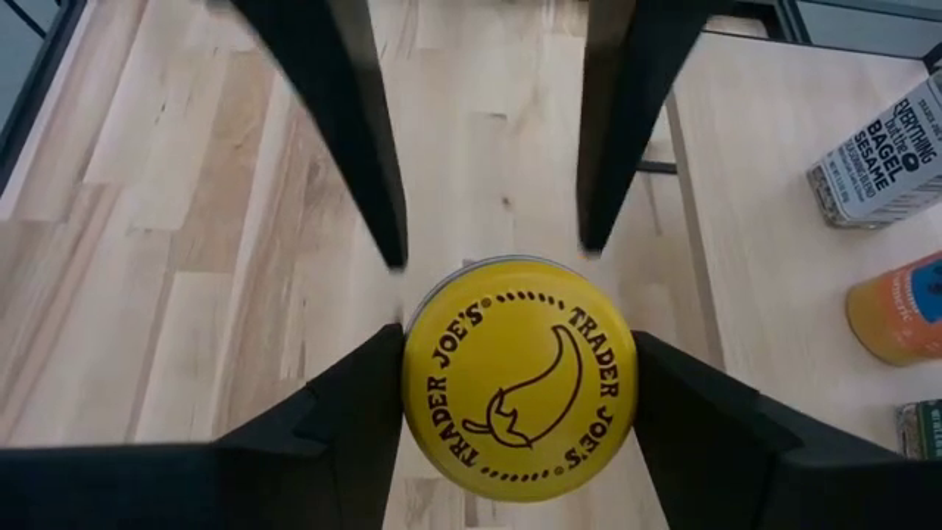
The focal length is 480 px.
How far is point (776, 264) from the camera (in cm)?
25.8
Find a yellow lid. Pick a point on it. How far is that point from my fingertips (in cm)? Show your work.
Where the fingertips would meet: at (519, 350), depth: about 10.9 cm
Yellow lid: at (521, 362), depth: about 9.3 cm
Forward = object depth - fingertip depth = 9.3 - 10.9 = -1.6 cm
Right of the fingertips: about -0.1 cm
Down from the fingertips: about 0.0 cm
Total distance = sqrt(forward^2 + right^2 + down^2) = sqrt((-1.6)^2 + (-0.1)^2 + 0.0^2) = 1.6 cm
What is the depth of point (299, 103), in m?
0.441
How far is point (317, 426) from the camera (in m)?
0.062
